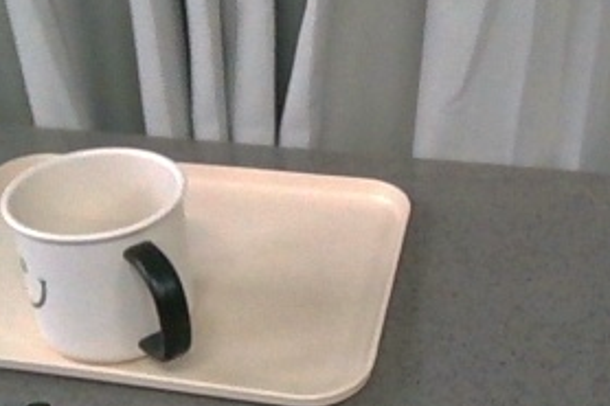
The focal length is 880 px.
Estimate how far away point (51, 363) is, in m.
0.47
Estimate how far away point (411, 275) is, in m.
0.55
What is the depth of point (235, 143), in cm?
70.5
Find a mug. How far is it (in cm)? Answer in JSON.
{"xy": [102, 288], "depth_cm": 44.3}
